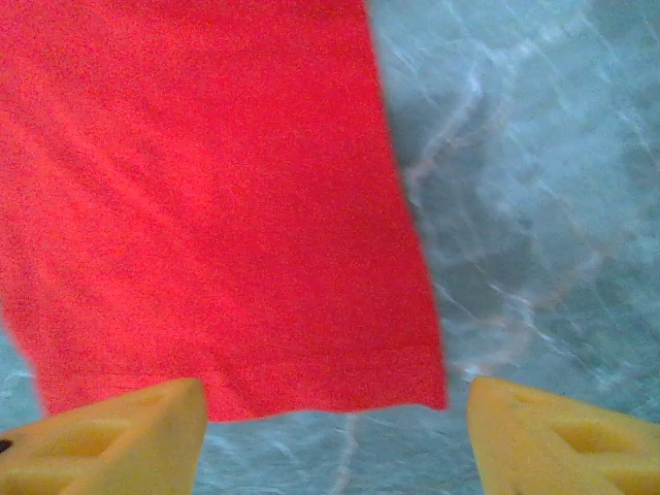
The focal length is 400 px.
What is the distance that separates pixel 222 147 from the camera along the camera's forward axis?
0.128 m

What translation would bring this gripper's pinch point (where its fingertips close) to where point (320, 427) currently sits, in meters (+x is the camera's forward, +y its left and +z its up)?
(0.055, 0.006, -0.032)

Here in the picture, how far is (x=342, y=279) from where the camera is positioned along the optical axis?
13.0 cm

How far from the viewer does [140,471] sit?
0.065 meters

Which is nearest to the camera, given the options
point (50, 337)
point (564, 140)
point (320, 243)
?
point (564, 140)

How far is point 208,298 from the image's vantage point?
14.3cm

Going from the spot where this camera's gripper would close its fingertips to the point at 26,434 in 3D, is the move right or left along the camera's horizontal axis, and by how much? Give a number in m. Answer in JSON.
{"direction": "left", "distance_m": 0.051}

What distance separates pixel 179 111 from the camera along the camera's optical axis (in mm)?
129

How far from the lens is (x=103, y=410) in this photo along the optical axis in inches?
2.89

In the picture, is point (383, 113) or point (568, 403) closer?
point (568, 403)

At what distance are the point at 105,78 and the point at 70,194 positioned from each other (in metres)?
0.045

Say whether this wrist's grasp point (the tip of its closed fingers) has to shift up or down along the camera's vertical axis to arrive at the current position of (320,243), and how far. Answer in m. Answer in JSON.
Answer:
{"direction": "up", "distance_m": 0.035}

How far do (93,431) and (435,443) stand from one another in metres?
0.110

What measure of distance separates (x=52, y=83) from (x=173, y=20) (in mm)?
51

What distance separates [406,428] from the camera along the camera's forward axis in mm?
140

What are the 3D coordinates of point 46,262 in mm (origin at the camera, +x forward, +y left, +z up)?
(157, 113, -7)

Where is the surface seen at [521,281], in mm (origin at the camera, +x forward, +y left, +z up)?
(119, -55, -11)

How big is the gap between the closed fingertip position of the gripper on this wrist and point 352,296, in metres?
0.042

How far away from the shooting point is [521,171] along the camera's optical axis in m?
0.111

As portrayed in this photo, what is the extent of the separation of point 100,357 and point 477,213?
153mm

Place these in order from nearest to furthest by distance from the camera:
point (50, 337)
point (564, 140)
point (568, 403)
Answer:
1. point (568, 403)
2. point (564, 140)
3. point (50, 337)

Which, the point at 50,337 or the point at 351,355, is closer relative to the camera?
the point at 351,355

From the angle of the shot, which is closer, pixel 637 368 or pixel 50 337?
pixel 637 368

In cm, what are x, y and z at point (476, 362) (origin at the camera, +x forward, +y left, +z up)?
(12.8, -4.6, -3.8)

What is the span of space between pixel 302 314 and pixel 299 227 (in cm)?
3.0

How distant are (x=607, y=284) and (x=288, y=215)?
0.096 metres

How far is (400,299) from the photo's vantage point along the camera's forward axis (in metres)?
0.127
